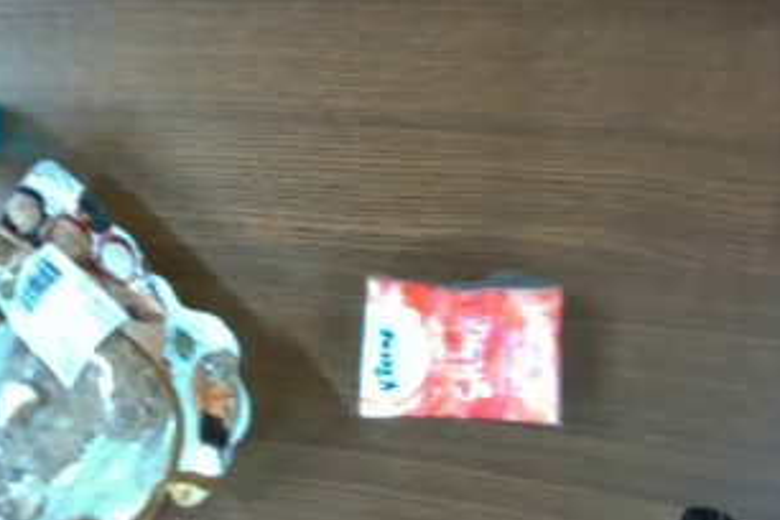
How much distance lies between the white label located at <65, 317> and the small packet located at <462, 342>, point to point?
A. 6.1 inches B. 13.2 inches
A. 6.1 inches

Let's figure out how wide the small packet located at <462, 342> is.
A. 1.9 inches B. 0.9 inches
A. 1.9 inches

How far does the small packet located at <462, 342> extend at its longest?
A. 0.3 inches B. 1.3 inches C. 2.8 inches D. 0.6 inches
C. 2.8 inches

